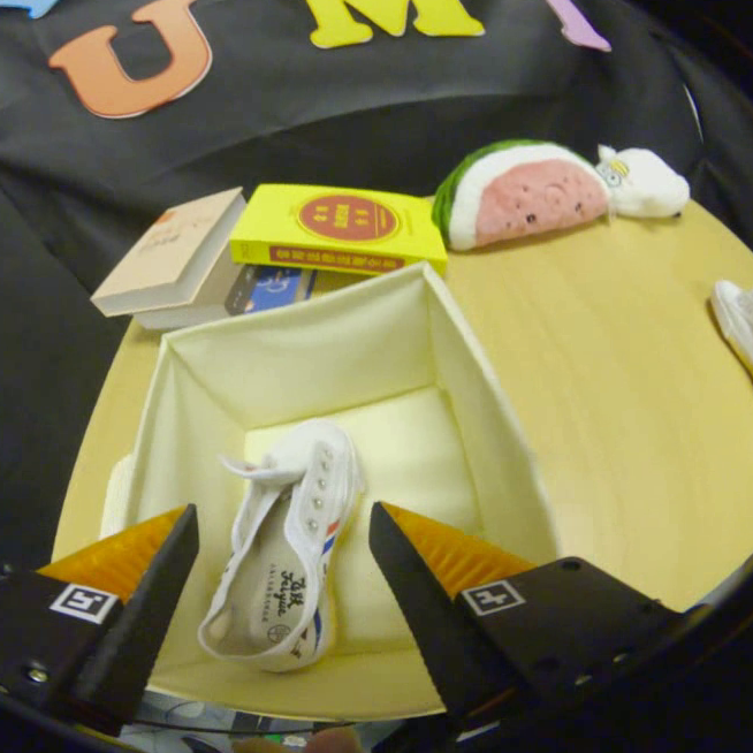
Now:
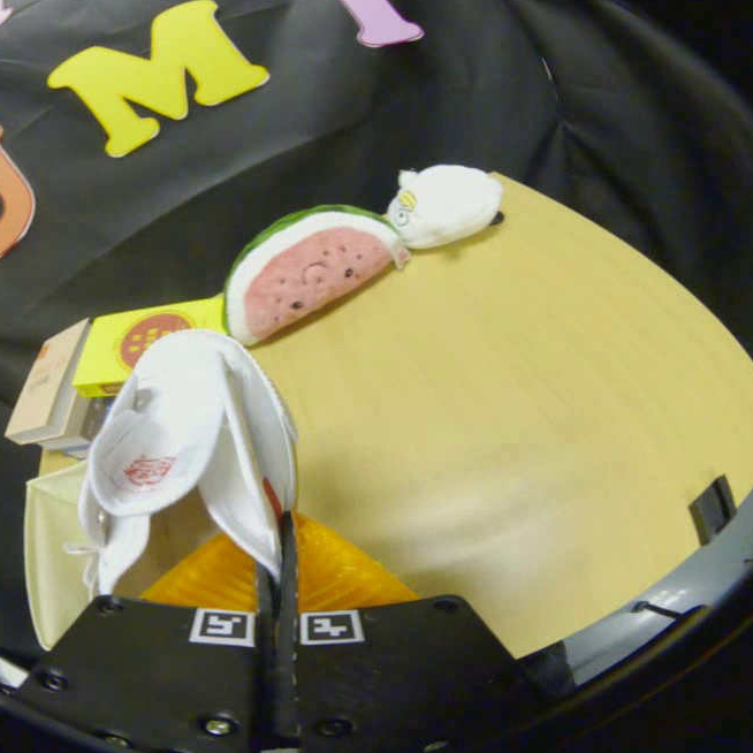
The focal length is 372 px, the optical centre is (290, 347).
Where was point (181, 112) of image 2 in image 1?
[397, 30]
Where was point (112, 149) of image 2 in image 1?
[317, 38]
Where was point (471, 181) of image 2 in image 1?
[658, 169]
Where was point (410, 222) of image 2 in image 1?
[622, 186]
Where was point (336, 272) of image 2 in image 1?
[570, 201]
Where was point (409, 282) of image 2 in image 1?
[614, 238]
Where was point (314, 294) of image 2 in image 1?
[549, 213]
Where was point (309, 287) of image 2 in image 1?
[547, 204]
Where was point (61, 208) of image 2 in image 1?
[237, 79]
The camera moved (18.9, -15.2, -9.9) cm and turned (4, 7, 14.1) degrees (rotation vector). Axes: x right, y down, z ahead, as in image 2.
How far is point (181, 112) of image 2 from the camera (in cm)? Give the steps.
Match in image 1: (397, 30)
Lens distortion: too large to triangulate
Depth by eye ~ 52.7 cm
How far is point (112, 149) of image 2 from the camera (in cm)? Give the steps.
Match in image 1: (317, 38)
Lens distortion: too large to triangulate
Depth by eye ~ 53.9 cm
